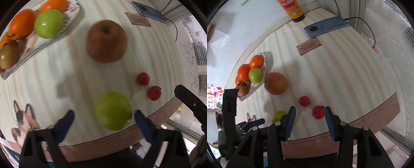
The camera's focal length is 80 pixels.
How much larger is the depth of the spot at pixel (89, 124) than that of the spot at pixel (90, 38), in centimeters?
approx. 6.5 centimeters
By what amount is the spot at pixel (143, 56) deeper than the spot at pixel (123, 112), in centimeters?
approx. 4.6 centimeters
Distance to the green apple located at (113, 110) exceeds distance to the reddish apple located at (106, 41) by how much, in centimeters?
approx. 2.4 centimeters
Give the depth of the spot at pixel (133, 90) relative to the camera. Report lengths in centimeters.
approx. 15.0 centimeters
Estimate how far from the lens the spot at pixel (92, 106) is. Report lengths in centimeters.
approx. 13.9 centimeters
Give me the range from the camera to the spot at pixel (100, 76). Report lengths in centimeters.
approx. 13.6 centimeters
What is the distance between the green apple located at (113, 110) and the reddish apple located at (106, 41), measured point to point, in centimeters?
approx. 8.3 centimeters
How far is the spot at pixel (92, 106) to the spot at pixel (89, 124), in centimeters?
approx. 3.9 centimeters
